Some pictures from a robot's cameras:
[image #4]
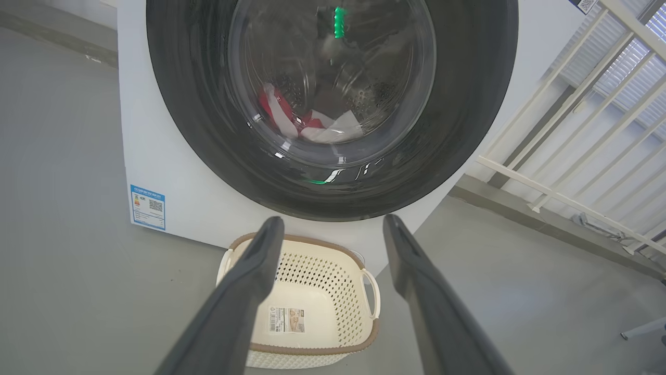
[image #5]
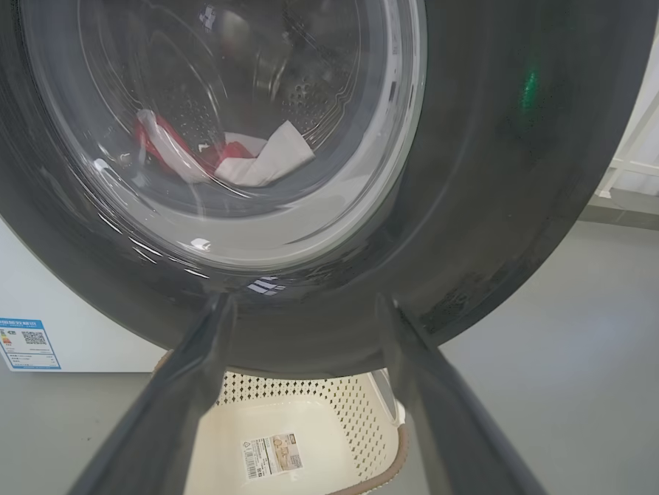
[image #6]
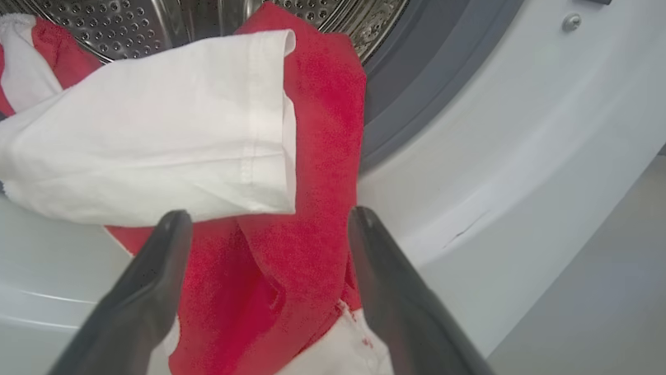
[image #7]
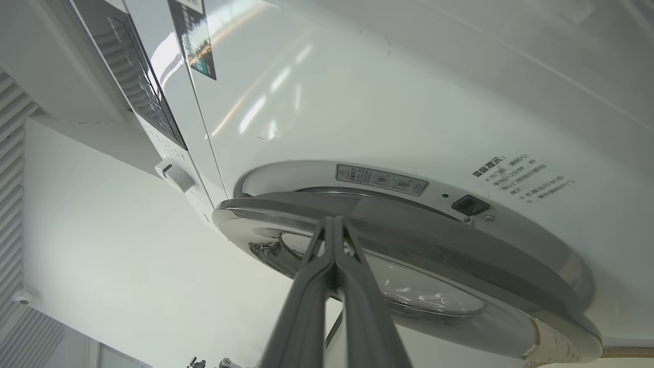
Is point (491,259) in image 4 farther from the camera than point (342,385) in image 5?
Yes

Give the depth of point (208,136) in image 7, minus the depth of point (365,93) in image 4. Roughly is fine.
-25 cm

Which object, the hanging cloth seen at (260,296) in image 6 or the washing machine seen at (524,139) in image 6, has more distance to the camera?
The washing machine

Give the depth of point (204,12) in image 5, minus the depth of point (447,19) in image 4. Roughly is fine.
5 cm

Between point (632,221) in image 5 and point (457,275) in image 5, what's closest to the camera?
Point (457,275) in image 5

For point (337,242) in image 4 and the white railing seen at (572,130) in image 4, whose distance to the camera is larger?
The white railing seen at (572,130) in image 4

